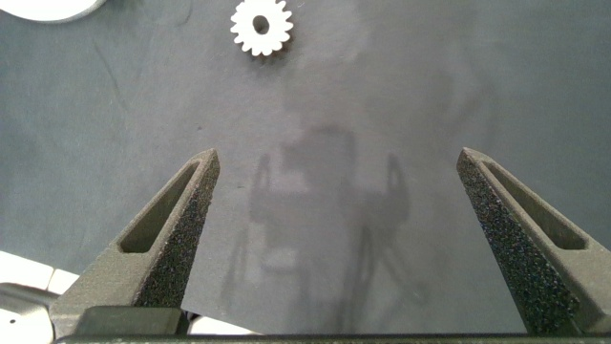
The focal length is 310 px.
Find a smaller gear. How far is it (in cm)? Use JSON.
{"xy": [262, 27], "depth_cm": 23.2}
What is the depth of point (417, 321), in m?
0.275
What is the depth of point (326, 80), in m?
0.252
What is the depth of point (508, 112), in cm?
25.1
